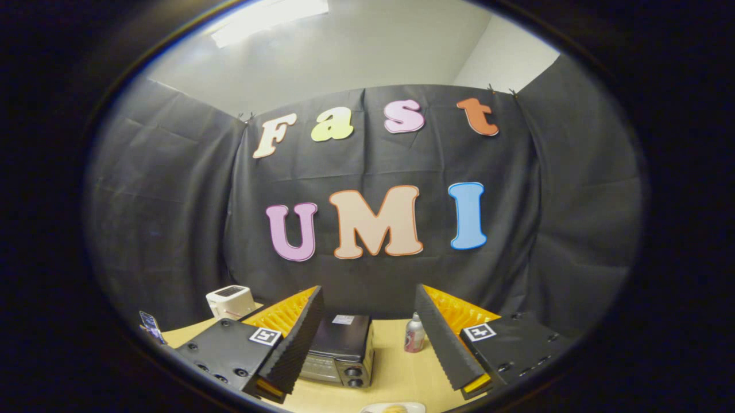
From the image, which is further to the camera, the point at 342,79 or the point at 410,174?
the point at 342,79

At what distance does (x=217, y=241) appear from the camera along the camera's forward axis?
81.5 centimetres

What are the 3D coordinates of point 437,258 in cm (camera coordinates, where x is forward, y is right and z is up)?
(69.1, 25.8, -20.0)

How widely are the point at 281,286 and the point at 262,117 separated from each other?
1.245m

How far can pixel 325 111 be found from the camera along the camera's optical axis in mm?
868

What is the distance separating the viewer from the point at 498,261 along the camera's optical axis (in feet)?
2.095

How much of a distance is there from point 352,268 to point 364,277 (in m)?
0.065

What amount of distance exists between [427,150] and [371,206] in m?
0.365

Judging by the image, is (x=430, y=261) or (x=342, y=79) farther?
(x=342, y=79)

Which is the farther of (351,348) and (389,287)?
(389,287)

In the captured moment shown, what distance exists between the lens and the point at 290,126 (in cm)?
90.4

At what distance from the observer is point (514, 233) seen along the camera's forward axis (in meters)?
0.634

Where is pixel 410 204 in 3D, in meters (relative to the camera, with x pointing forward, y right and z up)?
(0.718, 0.149, 0.043)

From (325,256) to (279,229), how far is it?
28.3cm

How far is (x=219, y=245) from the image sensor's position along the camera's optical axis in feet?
2.704

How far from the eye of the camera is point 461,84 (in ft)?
2.641

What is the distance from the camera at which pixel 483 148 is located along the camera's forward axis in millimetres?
686

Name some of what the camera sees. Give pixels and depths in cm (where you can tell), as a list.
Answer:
- white box [229, 301]: 49.0 cm
- tan table [396, 373]
- black toaster oven [339, 350]: 28.1 cm
- small bottle [413, 334]: 41.2 cm
